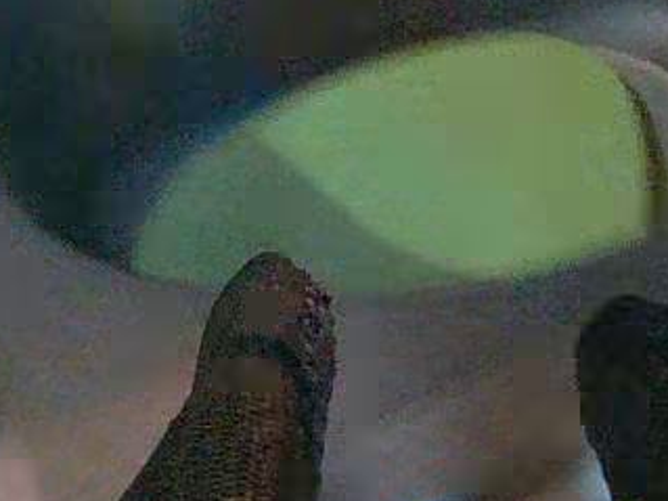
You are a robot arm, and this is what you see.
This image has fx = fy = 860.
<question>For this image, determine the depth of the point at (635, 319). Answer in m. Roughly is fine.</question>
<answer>0.09m</answer>
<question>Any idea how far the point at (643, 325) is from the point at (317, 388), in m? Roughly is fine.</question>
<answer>0.03m</answer>
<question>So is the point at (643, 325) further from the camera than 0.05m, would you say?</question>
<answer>Yes</answer>
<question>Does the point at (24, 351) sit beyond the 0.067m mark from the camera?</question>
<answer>Yes</answer>
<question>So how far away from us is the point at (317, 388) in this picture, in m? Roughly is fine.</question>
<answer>0.08m</answer>
